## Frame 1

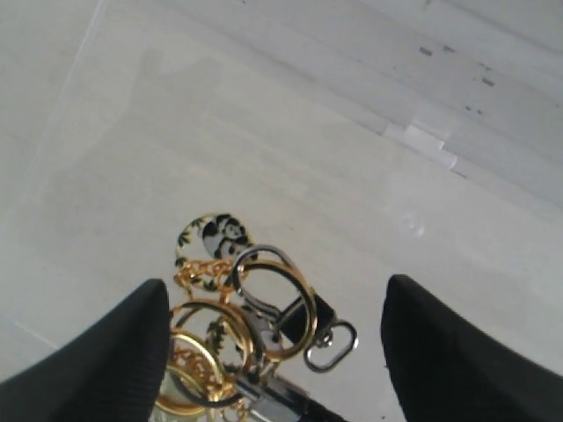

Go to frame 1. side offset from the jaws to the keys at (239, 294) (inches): left 0.4
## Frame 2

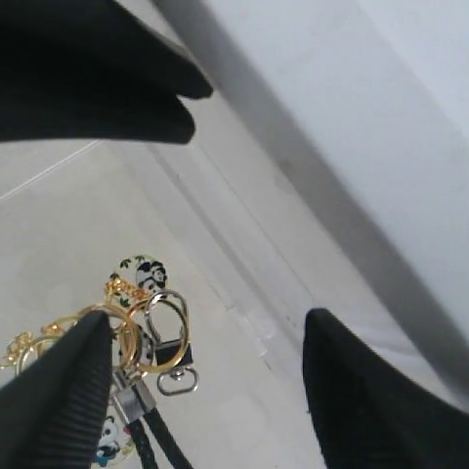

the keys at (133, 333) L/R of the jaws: left
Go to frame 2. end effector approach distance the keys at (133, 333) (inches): 2.8
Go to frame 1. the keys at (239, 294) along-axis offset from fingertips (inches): 0.3
